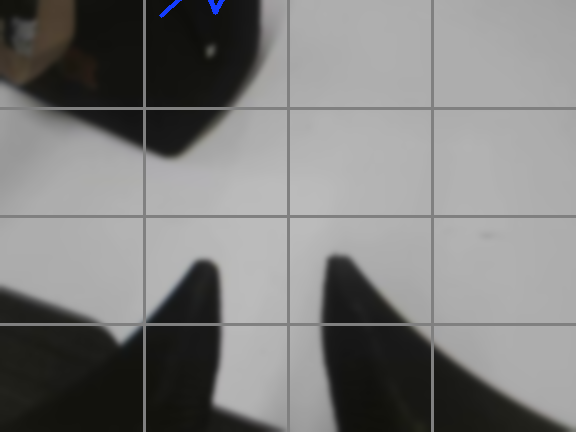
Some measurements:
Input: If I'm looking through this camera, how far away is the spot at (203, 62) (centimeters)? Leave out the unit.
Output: 38.9
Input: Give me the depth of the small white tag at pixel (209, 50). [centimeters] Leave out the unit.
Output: 38.7
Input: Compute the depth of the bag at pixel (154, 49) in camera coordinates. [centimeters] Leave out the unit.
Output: 35.5
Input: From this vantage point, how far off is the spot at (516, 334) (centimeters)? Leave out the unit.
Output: 34.4
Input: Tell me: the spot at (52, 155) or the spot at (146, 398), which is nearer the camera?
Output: spot at (146, 398)
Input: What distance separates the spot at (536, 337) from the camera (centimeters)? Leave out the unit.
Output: 34.4
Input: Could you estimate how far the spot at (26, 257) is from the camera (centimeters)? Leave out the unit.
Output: 36.1
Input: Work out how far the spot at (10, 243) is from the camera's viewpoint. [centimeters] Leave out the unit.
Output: 36.7
